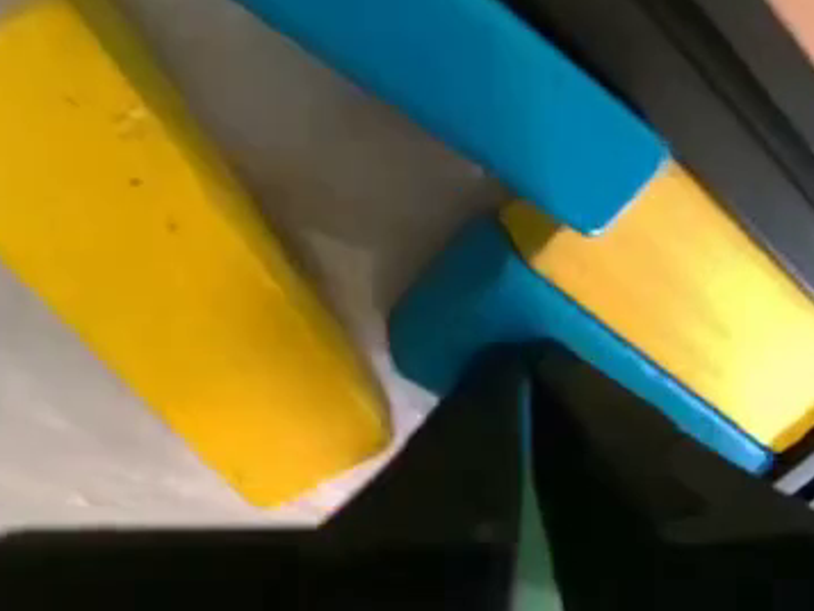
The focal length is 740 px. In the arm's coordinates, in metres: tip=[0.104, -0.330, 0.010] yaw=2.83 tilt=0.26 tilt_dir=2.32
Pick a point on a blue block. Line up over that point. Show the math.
Blue block: pixel (479, 315)
Going straight down, the gripper lands at: (484, 326)
Gap right in the picture: about -0.007 m
Gap up in the picture: about 0.015 m
Picture right, in the arm's axes = (cos(yaw), sin(yaw)) = (cos(2.83), sin(2.83)) = (-0.952, 0.307)
Picture up, in the arm's axes = (-sin(yaw), cos(yaw)) = (-0.307, -0.952)
Move = gap right * picture right + gap up * picture up = -0.007 * (-0.952, 0.307) + 0.015 * (-0.307, -0.952) = (0.002, -0.016) m
Goal = tip + move = (0.104, -0.330) + (0.002, -0.016) = (0.106, -0.346) m
Distance to move = sqrt(0.002^2 + (-0.016)^2) = 0.016 m
Lined up before the move (within 0.02 m)? 0.016 < 0.02, so yes
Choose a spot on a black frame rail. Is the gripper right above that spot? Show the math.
Black frame rail: pixel (787, 149)
Going straight down, the gripper lands at: (484, 326)
Gap right in the picture: about 0.034 m
Gap up in the picture: about 0.035 m
Picture right, in the arm's axes = (cos(yaw), sin(yaw)) = (cos(2.83), sin(2.83)) = (-0.952, 0.307)
Picture up, in the arm's axes = (-sin(yaw), cos(yaw)) = (-0.307, -0.952)
Move = gap right * picture right + gap up * picture up = 0.034 * (-0.952, 0.307) + 0.035 * (-0.307, -0.952) = (-0.043, -0.023) m
Goal = tip + move = (0.104, -0.330) + (-0.043, -0.023) = (0.061, -0.353) m
Distance to move = sqrt((-0.043)^2 + (-0.023)^2) = 0.049 m
Lined up (within 0.02 m)? 0.049 >= 0.02, so no
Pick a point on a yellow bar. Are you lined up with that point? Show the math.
Yellow bar: pixel (137, 247)
Going straight down, the gripper lands at: (484, 326)
Gap right in the picture: about -0.048 m
Gap up in the picture: about 0.028 m
Picture right, in the arm's axes = (cos(yaw), sin(yaw)) = (cos(2.83), sin(2.83)) = (-0.952, 0.307)
Picture up, in the arm's axes = (-sin(yaw), cos(yaw)) = (-0.307, -0.952)
Move = gap right * picture right + gap up * picture up = -0.048 * (-0.952, 0.307) + 0.028 * (-0.307, -0.952) = (0.037, -0.041) m
Goal = tip + move = (0.104, -0.330) + (0.037, -0.041) = (0.141, -0.371) m
Distance to move = sqrt(0.037^2 + (-0.041)^2) = 0.055 m
Lined up (within 0.02 m)? 0.055 >= 0.02, so no
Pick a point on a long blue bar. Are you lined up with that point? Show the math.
Long blue bar: pixel (379, 19)
Going straight down, the gripper lands at: (484, 326)
Gap right in the picture: about -0.020 m
Gap up in the picture: about 0.055 m
Picture right, in the arm's axes = (cos(yaw), sin(yaw)) = (cos(2.83), sin(2.83)) = (-0.952, 0.307)
Picture up, in the arm's axes = (-sin(yaw), cos(yaw)) = (-0.307, -0.952)
Move = gap right * picture right + gap up * picture up = -0.020 * (-0.952, 0.307) + 0.055 * (-0.307, -0.952) = (0.002, -0.058) m
Goal = tip + move = (0.104, -0.330) + (0.002, -0.058) = (0.106, -0.388) m
Distance to move = sqrt(0.002^2 + (-0.058)^2) = 0.058 m
Lined up (within 0.02 m)? 0.058 >= 0.02, so no
